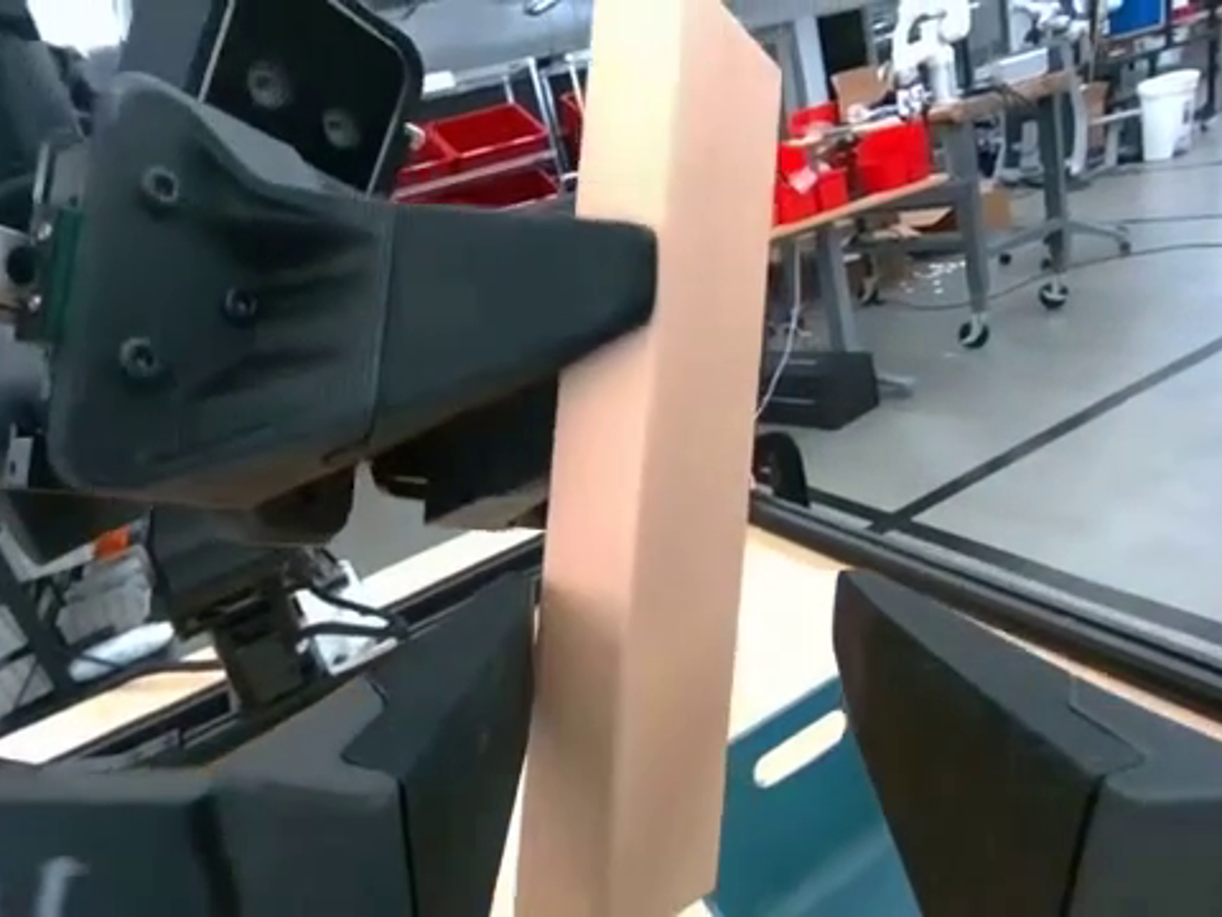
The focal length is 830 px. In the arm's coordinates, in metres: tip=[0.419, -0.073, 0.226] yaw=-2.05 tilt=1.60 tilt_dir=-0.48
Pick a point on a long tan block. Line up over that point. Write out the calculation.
Long tan block: pixel (653, 454)
Going straight down, the gripper lands at: (680, 601)
Gap right in the image ≈ 0.002 m
Gap up in the image ≈ -0.001 m
Image right, in the arm's axes = (cos(yaw), sin(yaw)) = (cos(-2.05), sin(-2.05)) = (-0.461, -0.887)
Image up, in the arm's axes = (-sin(yaw), cos(yaw)) = (0.887, -0.461)
Move = gap right × image right + gap up × image up = 0.002 × (-0.461, -0.887) + (-0.001) × (0.887, -0.461) = (-0.002, -0.001) m
Target = tip + move = (0.419, -0.073) + (-0.002, -0.001) = (0.417, -0.074) m
Distance to move = √((-0.002)² + (-0.001)²) = 0.002 m
Lined up before moving (within 0.02 m)? 0.002 < 0.02, so yes
